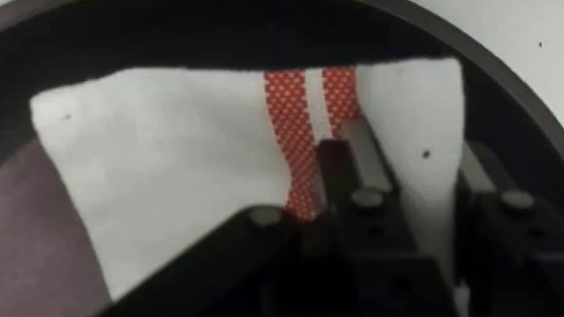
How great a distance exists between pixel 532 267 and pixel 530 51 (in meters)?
0.225

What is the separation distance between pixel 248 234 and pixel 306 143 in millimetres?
52

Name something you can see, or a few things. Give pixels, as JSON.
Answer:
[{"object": "towel", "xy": [169, 149]}]

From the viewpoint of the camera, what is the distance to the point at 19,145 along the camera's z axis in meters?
0.263

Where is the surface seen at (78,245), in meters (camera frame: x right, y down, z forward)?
(-0.079, 0.033, 0.276)

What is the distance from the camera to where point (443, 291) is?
0.324 feet

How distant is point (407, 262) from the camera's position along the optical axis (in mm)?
105

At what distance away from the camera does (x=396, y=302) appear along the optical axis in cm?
9.6

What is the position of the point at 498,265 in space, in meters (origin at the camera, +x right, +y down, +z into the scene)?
(0.036, 0.018, 0.121)

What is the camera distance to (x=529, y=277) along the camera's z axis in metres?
0.109

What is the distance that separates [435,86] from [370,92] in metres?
0.014

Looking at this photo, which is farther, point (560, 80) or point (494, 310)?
point (560, 80)

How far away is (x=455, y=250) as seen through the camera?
0.472 feet

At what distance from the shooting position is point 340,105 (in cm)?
16.2

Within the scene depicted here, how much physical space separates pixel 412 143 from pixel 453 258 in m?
0.025

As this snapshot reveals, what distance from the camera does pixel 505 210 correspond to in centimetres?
13.0

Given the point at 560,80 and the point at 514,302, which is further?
the point at 560,80
